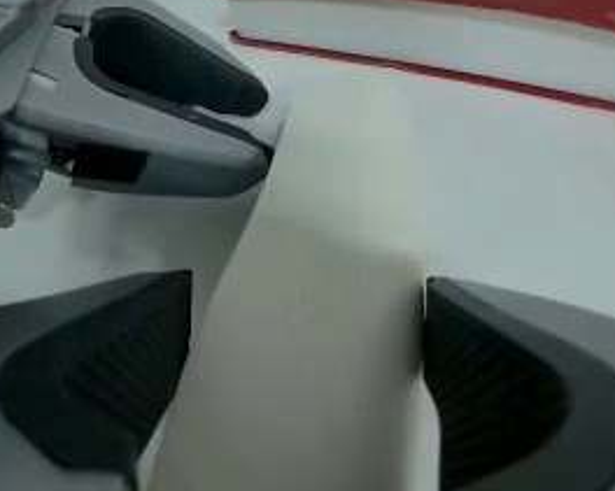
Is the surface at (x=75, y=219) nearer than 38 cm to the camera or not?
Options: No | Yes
Yes

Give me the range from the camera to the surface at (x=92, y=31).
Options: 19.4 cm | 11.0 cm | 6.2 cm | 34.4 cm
11.0 cm

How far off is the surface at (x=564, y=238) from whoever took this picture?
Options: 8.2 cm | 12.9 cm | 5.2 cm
12.9 cm

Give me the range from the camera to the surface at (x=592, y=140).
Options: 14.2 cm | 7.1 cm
14.2 cm

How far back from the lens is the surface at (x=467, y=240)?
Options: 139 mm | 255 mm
139 mm

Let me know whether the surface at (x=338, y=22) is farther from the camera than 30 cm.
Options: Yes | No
No

